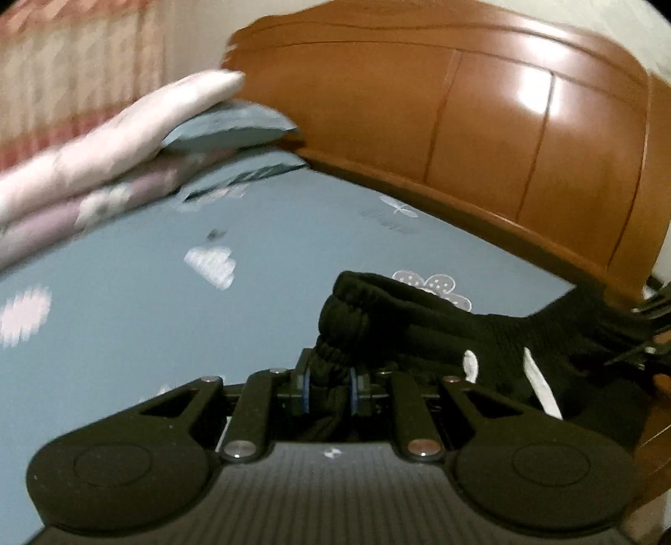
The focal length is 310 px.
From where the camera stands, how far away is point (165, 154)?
28.74 inches

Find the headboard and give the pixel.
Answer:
[482,138]

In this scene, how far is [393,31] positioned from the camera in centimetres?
67.6

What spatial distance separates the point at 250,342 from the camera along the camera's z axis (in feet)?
1.27

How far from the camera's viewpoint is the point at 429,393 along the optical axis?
0.302 feet

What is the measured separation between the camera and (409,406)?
3.08 inches

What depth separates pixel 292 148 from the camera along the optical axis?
1.00 meters

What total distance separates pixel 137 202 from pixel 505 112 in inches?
37.12

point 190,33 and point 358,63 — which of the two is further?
point 190,33

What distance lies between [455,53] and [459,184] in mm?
360

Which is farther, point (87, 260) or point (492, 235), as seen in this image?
point (492, 235)

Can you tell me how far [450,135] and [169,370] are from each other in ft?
2.50

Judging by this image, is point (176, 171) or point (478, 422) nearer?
point (478, 422)

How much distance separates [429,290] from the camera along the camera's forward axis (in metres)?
0.51

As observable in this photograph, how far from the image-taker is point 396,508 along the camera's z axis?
43mm

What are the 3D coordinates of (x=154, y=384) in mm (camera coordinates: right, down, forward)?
(-212, 123, 313)

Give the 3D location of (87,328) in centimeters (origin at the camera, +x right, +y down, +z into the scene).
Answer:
(-36.8, 7.1, 35.9)

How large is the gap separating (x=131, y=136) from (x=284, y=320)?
622 millimetres
